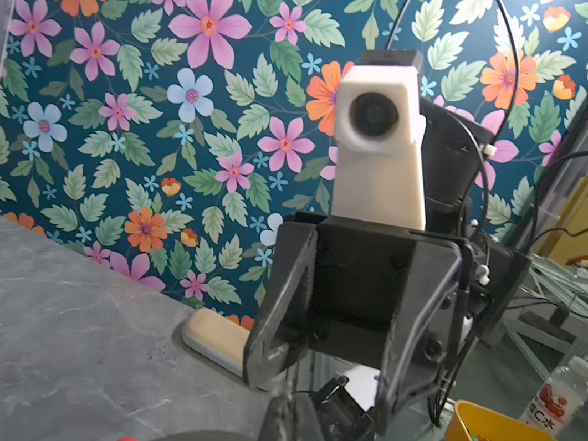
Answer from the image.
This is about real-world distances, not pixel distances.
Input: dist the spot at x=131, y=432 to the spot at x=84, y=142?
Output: ~50.6 cm
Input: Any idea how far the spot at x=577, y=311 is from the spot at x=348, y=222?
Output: ~68.3 cm
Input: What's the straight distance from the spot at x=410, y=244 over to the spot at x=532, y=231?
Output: ~55.2 cm
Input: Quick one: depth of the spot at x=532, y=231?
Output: ~62.1 cm
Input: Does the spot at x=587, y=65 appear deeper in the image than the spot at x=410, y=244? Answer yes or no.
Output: yes
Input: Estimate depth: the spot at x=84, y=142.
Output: ~71.6 cm
